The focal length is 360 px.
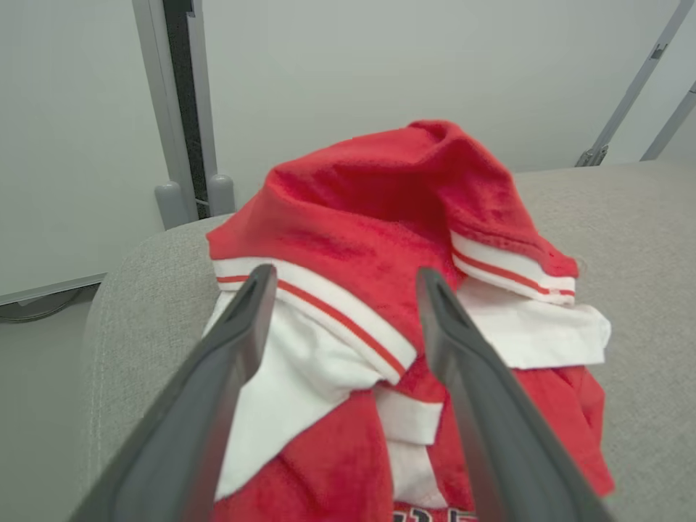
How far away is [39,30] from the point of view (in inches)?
14.36

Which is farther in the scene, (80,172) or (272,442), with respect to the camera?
(80,172)

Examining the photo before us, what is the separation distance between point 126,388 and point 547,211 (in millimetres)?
433

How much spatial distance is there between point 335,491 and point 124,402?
0.525 feet

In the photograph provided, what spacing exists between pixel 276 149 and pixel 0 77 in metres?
0.350

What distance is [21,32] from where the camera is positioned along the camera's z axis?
358 mm

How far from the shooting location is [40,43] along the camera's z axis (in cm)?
37.2

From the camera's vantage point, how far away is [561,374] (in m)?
0.163

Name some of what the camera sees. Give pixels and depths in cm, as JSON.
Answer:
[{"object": "clothing", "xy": [359, 189], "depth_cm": 15.4}, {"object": "seat", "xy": [686, 289], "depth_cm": 33.1}]

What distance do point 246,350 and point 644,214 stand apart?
1.760 ft

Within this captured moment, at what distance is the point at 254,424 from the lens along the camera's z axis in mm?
133

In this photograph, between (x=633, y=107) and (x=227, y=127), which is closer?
(x=227, y=127)

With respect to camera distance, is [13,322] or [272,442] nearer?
[272,442]

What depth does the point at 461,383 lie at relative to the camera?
0.073 m

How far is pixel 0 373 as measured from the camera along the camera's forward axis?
1.766ft

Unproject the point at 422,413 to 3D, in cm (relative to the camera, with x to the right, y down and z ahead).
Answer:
(2.9, 6.0, 13.9)

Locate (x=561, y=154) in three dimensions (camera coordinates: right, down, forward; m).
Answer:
(0.605, -0.304, 0.987)

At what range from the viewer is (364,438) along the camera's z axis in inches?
5.14
